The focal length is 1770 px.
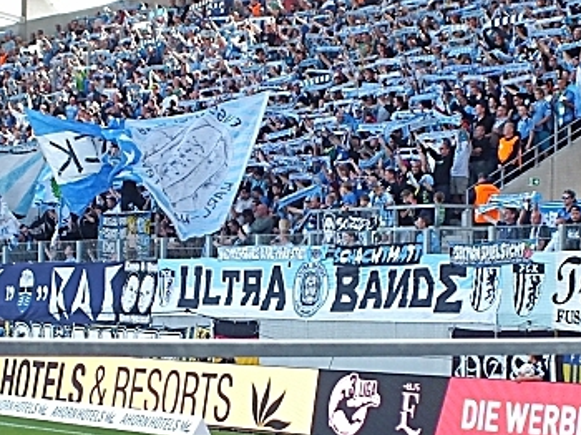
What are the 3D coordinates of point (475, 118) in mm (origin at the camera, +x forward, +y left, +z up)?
(28183, -2931, 1561)

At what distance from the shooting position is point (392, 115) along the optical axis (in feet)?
98.9

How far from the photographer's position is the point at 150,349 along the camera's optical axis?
10.8 ft

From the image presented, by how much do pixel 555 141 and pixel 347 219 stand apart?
3329 millimetres

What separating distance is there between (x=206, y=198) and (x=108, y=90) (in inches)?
506

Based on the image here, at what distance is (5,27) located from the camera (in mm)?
50355

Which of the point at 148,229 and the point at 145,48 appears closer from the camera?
the point at 148,229

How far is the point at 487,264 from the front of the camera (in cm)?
2081

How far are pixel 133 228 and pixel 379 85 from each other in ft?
16.7

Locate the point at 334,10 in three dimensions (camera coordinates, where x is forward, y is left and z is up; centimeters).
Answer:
(3519, -87, 408)

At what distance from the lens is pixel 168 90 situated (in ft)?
121

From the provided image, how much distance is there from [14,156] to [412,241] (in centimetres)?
1173

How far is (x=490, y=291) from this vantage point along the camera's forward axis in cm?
2059

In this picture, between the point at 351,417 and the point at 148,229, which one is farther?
the point at 148,229

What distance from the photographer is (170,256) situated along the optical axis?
88.3 ft

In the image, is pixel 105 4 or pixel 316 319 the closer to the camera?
pixel 316 319

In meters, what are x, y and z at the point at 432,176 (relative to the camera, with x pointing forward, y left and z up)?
(27.30, -2.18, 0.62)

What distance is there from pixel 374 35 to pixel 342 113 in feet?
7.73

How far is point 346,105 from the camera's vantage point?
31.4m

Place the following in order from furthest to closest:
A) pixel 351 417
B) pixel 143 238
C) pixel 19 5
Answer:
pixel 19 5
pixel 143 238
pixel 351 417

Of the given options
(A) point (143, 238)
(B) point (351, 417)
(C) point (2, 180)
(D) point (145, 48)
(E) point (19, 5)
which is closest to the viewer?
(B) point (351, 417)

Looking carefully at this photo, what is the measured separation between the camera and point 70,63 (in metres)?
42.4

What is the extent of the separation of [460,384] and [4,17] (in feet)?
112
